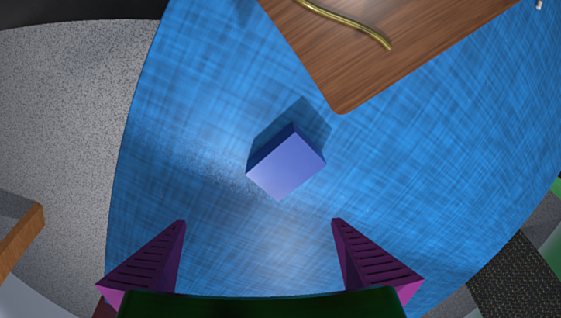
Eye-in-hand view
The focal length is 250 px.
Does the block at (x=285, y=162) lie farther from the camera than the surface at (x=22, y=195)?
No
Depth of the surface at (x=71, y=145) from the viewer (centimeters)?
About 107.1cm
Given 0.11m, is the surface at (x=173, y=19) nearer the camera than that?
No
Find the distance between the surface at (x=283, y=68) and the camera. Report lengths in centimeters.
About 18.3cm
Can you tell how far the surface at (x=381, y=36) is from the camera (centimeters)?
About 16.7cm
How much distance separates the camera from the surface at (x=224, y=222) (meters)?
About 0.255m
